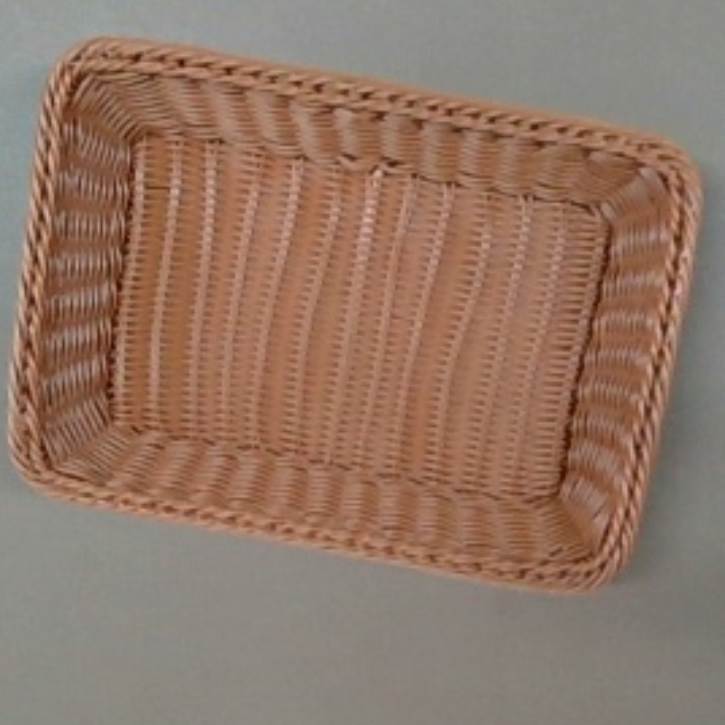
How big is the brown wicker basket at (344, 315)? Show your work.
Physical span ≈ 34.2 cm
Edges: (25, 253), (669, 376)
Apparent span = √((669 - 25)² + (376 - 253)²) = 656 px
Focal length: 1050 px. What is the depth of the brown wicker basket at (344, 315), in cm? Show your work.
Distance from the camera = focal length · physical span / apparent span = 1050 · 34.2 / 656 = 54.7 cm
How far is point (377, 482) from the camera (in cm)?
61.4
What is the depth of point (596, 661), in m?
0.634
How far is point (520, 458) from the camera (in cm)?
61.5
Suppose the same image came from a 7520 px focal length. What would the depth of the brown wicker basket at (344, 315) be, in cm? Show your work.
Distance from the camera = focal length · physical span / apparent span = 7520 · 34.2 / 656 = 392.0 cm
